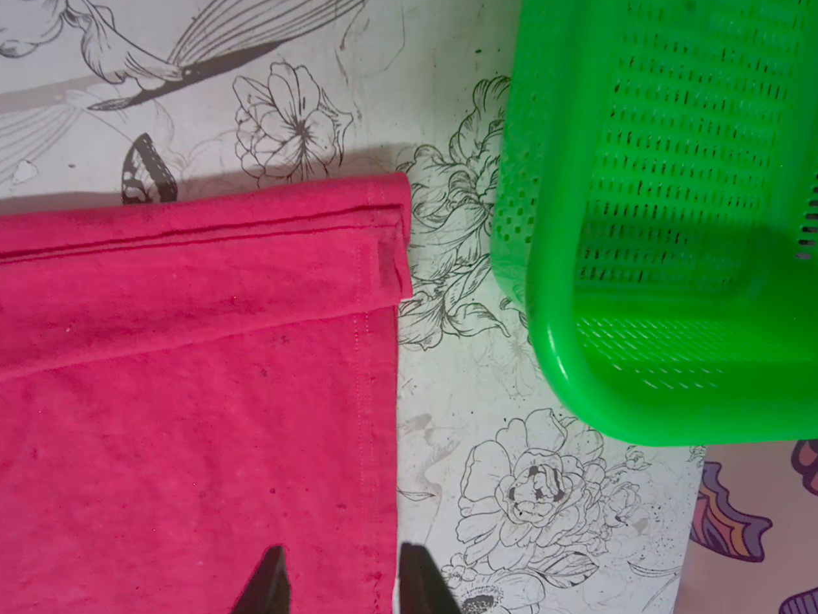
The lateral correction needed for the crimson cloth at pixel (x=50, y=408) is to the left.
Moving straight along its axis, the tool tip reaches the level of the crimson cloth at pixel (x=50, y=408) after 4.1 inches.
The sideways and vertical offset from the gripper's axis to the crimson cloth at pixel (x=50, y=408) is 5.6 inches left and 1.4 inches down.
